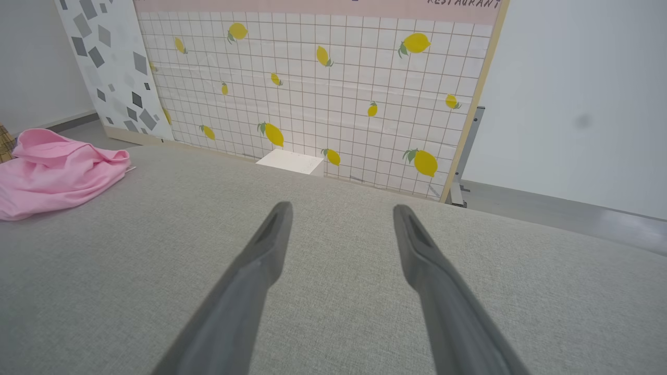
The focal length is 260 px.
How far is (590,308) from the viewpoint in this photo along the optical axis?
0.25m

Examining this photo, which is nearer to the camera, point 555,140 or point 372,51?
point 372,51

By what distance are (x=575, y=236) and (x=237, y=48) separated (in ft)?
3.36

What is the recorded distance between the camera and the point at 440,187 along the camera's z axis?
35.03 inches

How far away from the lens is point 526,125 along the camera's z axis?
86.1cm

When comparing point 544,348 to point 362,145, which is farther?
point 362,145

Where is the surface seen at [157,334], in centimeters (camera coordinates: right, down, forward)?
(-15.2, 12.8, 21.7)

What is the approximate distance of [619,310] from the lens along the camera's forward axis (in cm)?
25.1

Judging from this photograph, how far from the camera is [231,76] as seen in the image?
955 millimetres

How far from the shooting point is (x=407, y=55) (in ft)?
2.40

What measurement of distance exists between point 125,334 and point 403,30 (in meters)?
0.83

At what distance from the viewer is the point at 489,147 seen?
0.94 m

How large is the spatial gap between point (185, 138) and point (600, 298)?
1405mm

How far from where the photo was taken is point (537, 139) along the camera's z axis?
87.1 centimetres

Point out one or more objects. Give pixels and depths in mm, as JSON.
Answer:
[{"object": "garment", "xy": [57, 177], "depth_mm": 341}]

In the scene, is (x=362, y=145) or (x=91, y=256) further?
(x=362, y=145)

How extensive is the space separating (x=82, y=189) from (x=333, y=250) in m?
0.38

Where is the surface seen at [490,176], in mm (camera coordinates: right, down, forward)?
(603, -39, 987)
